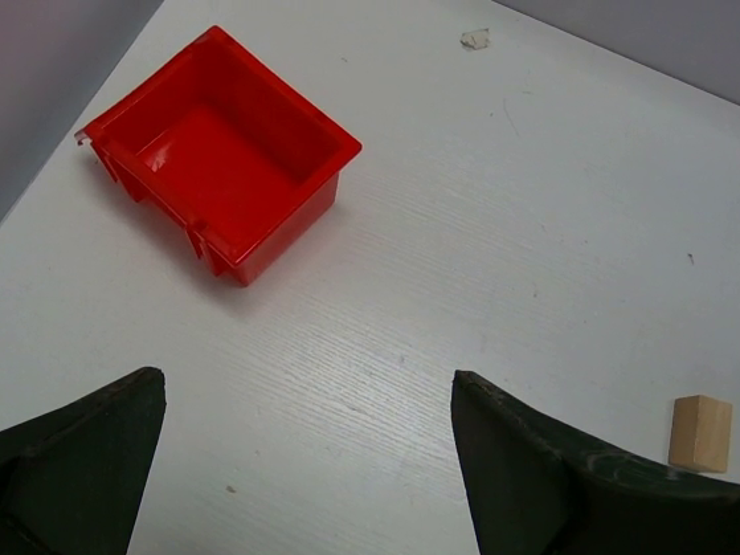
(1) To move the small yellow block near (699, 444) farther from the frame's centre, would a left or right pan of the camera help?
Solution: left
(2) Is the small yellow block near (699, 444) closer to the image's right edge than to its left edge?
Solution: yes
